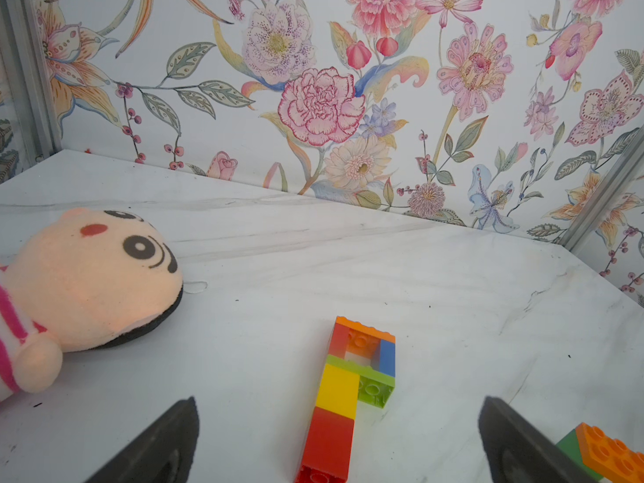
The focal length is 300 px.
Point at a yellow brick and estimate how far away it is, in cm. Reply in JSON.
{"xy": [339, 382], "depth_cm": 24.0}
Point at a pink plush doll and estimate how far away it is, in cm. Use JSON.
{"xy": [88, 287], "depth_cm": 19.8}
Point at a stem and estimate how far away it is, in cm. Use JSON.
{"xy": [453, 108], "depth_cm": 59.8}
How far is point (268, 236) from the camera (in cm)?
44.3
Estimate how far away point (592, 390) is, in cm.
36.6
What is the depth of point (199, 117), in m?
0.518
